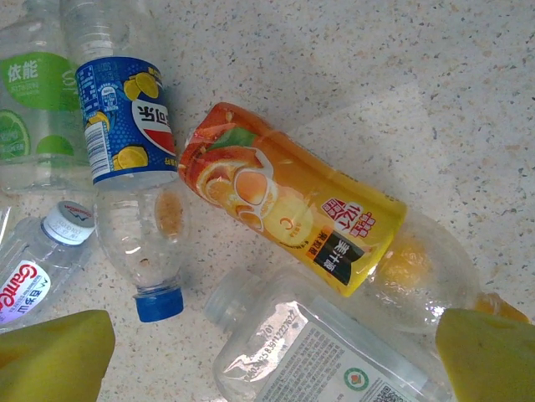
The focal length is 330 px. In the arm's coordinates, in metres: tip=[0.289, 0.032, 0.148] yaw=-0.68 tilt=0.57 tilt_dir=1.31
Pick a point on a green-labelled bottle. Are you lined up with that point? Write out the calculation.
Green-labelled bottle: pixel (33, 104)
Spot straight below the gripper: (314, 276)
Error right in the picture ≈ -0.190 m
Error up in the picture ≈ 0.113 m
Picture right, in the arm's axes = (cos(yaw), sin(yaw)) = (cos(-0.68), sin(-0.68)) = (0.778, -0.629)
Picture up, in the arm's axes = (-sin(yaw), cos(yaw)) = (0.629, 0.778)
Move = error right · picture right + error up · picture up = -0.190 · (0.778, -0.629) + 0.113 · (0.629, 0.778) = (-0.077, 0.207) m
New position = tip + move = (0.289, 0.032) + (-0.077, 0.207) = (0.212, 0.239) m
Distance to move = √((-0.077)² + 0.207²) = 0.221 m
Lined up (within 0.02 m)? 0.221 ≥ 0.02, so no
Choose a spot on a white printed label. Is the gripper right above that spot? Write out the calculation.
White printed label: pixel (309, 356)
Spot straight below the gripper: (314, 276)
Error right in the picture ≈ -0.003 m
Error up in the picture ≈ -0.044 m
Picture right, in the arm's axes = (cos(yaw), sin(yaw)) = (cos(-0.68), sin(-0.68)) = (0.778, -0.629)
Picture up, in the arm's axes = (-sin(yaw), cos(yaw)) = (0.629, 0.778)
Move = error right · picture right + error up · picture up = -0.003 · (0.778, -0.629) + (-0.044) · (0.629, 0.778) = (-0.030, -0.032) m
New position = tip + move = (0.289, 0.032) + (-0.030, -0.032) = (0.259, 0.000) m
Distance to move = √((-0.030)² + (-0.032)²) = 0.044 m
Lined up (within 0.02 m)? 0.044 ≥ 0.02, so no
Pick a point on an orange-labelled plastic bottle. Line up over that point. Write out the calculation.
Orange-labelled plastic bottle: pixel (292, 219)
Spot straight below the gripper: (314, 276)
Error right in the picture ≈ -0.010 m
Error up in the picture ≈ 0.031 m
Picture right, in the arm's axes = (cos(yaw), sin(yaw)) = (cos(-0.68), sin(-0.68)) = (0.778, -0.629)
Picture up, in the arm's axes = (-sin(yaw), cos(yaw)) = (0.629, 0.778)
Move = error right · picture right + error up · picture up = -0.010 · (0.778, -0.629) + 0.031 · (0.629, 0.778) = (0.012, 0.030) m
New position = tip + move = (0.289, 0.032) + (0.012, 0.030) = (0.301, 0.062) m
Distance to move = √(0.012² + 0.030²) = 0.032 m
Already lined up (within 0.02 m)? 0.032 ≥ 0.02, so no
